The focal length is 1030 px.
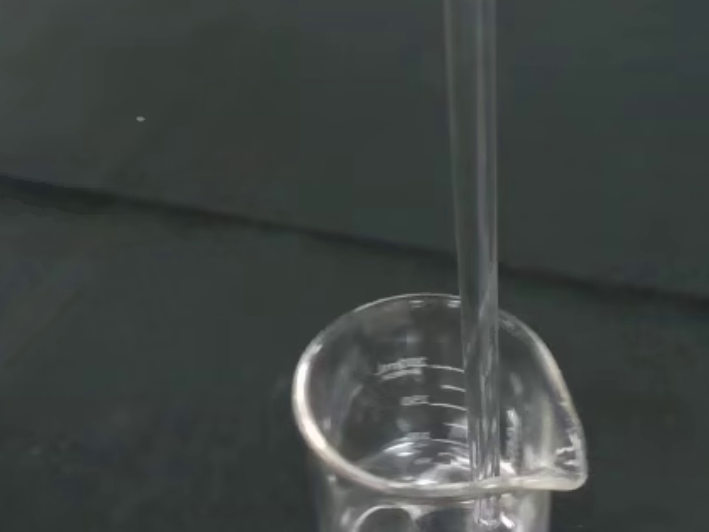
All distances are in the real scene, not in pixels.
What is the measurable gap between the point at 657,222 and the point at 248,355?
187mm

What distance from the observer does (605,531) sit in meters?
0.34

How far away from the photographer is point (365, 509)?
269 millimetres

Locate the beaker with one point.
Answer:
[434, 495]

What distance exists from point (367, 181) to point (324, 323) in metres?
0.09

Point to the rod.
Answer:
(471, 132)

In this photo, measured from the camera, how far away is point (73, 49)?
0.60m

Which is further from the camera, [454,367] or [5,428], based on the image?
[5,428]

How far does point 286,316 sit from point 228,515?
0.10 metres

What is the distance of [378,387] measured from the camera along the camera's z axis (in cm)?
29.9

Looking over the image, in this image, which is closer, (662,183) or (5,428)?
(5,428)

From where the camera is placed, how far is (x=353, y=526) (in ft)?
0.95

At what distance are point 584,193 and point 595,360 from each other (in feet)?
0.33

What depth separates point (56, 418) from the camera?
39.2cm

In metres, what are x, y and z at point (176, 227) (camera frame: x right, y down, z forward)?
(-0.082, -0.018, 0.472)

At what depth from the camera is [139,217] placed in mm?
480

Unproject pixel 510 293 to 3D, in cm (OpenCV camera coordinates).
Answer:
(6.4, 1.1, 42.8)

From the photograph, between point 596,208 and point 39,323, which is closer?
point 39,323

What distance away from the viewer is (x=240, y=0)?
0.63 meters
